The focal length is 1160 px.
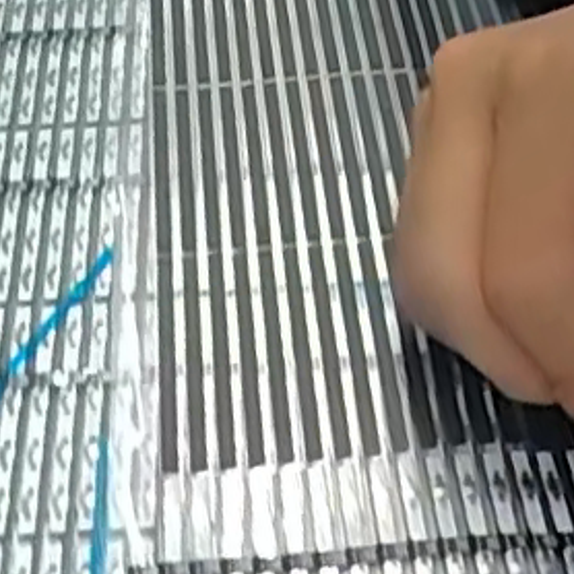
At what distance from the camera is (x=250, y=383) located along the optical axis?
28.1cm

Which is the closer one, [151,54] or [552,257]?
[552,257]

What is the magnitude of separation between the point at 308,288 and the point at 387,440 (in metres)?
0.047

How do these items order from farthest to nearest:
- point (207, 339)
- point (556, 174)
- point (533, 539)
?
1. point (207, 339)
2. point (533, 539)
3. point (556, 174)

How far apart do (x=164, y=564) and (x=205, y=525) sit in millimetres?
12

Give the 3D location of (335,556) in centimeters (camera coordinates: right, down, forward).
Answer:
(1.0, 5.7, 25.2)

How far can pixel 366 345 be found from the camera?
0.286m

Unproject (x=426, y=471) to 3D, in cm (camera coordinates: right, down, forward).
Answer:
(3.1, 4.1, 26.5)

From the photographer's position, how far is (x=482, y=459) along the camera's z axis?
26.6 centimetres

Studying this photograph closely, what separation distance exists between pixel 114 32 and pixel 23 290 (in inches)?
3.88

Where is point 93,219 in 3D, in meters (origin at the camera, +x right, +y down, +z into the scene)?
(-0.052, -0.018, 0.310)

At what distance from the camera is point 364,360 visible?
284 millimetres

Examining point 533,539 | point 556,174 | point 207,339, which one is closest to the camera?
point 556,174

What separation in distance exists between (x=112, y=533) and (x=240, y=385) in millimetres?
46

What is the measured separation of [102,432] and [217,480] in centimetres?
3.0

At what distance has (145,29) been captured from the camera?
356mm

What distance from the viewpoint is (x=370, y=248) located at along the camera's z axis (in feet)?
0.991

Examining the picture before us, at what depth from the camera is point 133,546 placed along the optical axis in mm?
256

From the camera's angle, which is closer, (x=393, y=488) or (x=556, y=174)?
(x=556, y=174)

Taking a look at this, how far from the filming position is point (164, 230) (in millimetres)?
306

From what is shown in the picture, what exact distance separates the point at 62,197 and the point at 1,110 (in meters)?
0.041

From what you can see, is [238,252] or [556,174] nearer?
[556,174]

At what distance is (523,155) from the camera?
0.235m
